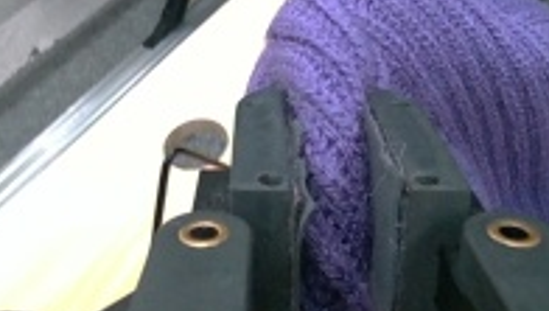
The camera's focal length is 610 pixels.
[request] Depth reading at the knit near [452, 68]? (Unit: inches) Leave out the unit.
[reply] 4.8
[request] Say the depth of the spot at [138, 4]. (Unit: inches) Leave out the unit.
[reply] 59.9
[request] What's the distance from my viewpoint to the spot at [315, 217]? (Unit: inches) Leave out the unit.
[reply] 3.7
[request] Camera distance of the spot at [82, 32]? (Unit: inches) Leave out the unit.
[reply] 58.0
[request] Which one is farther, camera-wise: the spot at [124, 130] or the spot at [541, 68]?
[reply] spot at [124, 130]
